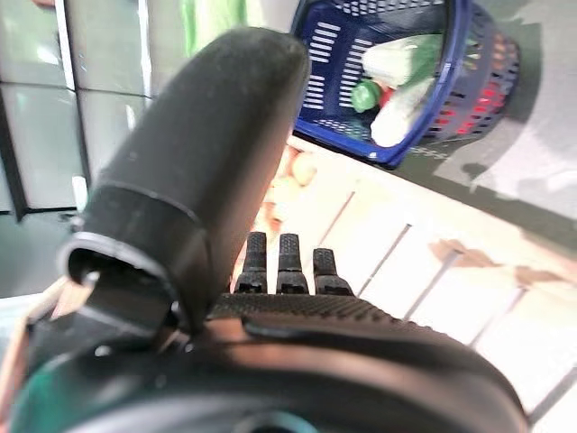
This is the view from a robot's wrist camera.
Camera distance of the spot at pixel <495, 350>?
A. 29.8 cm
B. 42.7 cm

A.

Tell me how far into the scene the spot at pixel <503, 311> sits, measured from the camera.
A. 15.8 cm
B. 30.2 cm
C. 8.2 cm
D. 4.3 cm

B.

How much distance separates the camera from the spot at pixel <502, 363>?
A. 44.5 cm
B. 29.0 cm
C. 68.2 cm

B.

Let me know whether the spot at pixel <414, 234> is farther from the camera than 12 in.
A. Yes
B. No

A.

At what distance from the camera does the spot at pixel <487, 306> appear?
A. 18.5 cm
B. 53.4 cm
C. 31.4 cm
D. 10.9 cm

C.

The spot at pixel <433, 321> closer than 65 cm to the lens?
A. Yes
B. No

A.

